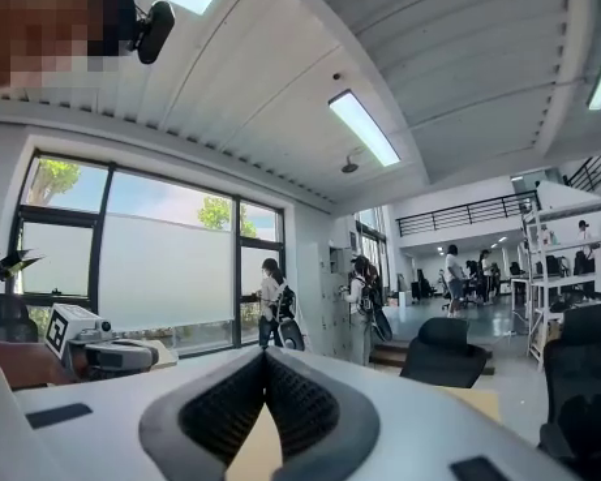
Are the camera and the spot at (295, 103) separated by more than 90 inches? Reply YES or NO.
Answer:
NO
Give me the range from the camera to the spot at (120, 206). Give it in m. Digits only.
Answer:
1.586
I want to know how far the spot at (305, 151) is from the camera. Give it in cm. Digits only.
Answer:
242.3
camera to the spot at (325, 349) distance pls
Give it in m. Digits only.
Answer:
2.632
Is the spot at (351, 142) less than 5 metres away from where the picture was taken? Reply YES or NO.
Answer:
YES
